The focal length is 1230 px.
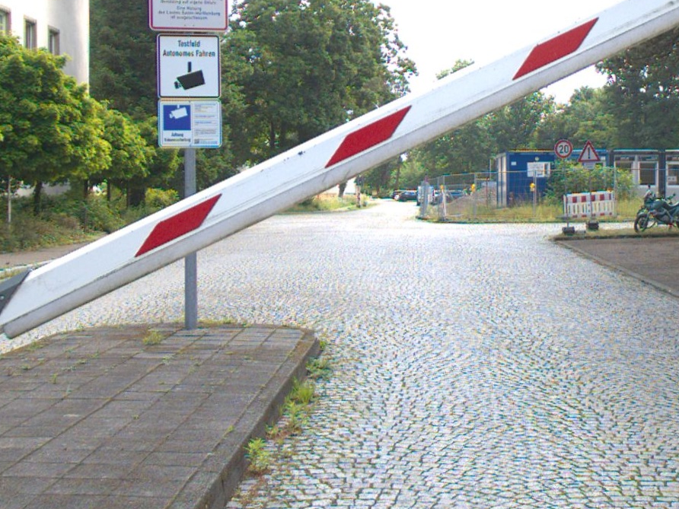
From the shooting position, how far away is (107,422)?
7.54 metres

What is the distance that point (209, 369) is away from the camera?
378 inches

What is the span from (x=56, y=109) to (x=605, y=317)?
18508 millimetres

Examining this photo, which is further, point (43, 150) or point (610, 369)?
point (43, 150)

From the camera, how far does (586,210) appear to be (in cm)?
4970

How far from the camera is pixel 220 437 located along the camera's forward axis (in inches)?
277

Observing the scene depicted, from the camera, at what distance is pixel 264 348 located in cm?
1065

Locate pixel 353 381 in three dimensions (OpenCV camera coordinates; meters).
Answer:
(0.12, 0.98, 10.03)

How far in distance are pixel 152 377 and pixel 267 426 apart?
1.62m

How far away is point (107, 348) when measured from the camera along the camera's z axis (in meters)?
10.6

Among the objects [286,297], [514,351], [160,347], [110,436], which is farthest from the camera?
[286,297]

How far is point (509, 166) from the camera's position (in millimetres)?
57090

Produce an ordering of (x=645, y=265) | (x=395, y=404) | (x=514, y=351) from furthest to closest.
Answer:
(x=645, y=265) > (x=514, y=351) > (x=395, y=404)

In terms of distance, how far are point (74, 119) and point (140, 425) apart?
25.3 metres

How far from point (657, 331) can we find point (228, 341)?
565 cm

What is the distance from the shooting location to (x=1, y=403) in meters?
8.12

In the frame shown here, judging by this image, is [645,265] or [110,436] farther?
[645,265]

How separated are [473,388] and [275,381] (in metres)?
1.89

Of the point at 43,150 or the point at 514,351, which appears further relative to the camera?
the point at 43,150

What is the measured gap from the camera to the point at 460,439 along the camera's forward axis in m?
7.94

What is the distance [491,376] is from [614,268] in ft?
51.5

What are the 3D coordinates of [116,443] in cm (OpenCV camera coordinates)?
(-119, 97, 679)

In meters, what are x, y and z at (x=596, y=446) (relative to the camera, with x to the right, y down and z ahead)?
(1.57, 1.12, 7.48)
